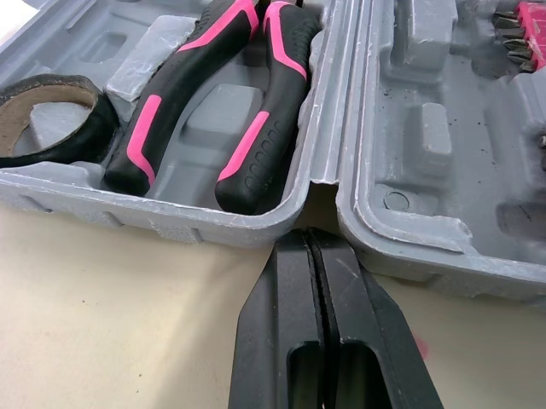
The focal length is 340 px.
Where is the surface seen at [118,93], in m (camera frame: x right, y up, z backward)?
(-0.053, 0.037, -0.110)

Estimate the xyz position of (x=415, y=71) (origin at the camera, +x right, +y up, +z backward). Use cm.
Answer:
(5.5, 5.3, -13.4)

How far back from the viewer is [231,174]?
3.50 inches

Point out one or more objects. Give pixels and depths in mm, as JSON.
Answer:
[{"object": "pink-and-black pliers", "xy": [171, 101], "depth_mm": 109}, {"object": "black tape roll", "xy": [81, 141], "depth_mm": 104}]

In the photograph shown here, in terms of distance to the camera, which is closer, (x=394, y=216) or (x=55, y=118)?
(x=394, y=216)

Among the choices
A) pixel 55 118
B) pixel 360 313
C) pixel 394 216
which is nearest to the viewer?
pixel 360 313

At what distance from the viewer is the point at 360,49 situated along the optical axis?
11.3cm

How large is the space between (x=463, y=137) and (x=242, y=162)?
0.08 metres

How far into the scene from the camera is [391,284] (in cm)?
9.8

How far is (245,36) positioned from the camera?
5.30 inches

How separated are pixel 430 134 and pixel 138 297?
0.10 meters

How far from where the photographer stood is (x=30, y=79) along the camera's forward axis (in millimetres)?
115

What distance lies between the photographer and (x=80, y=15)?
14.2 cm

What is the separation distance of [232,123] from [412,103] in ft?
0.23

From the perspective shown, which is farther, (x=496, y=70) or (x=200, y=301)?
(x=496, y=70)

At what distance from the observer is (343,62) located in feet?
0.35

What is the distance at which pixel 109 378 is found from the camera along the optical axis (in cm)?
8.7

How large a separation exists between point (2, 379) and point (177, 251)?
0.05m
